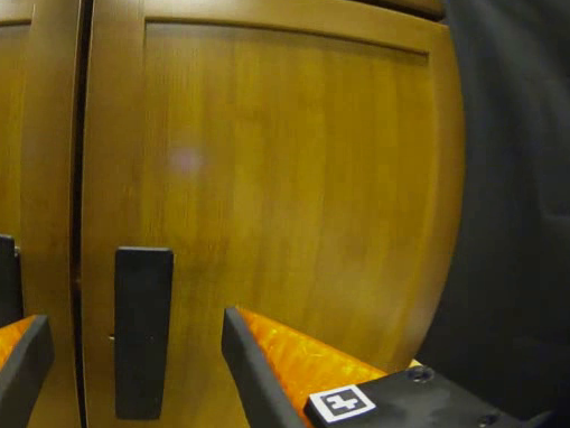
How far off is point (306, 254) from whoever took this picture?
Roughly 219 mm.
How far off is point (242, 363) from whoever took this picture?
Roughly 128 mm.
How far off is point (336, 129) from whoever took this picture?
Roughly 209 mm.
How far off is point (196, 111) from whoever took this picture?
Roughly 175 mm.
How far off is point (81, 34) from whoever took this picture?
Roughly 143 mm.
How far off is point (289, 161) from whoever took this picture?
Roughly 201 mm.
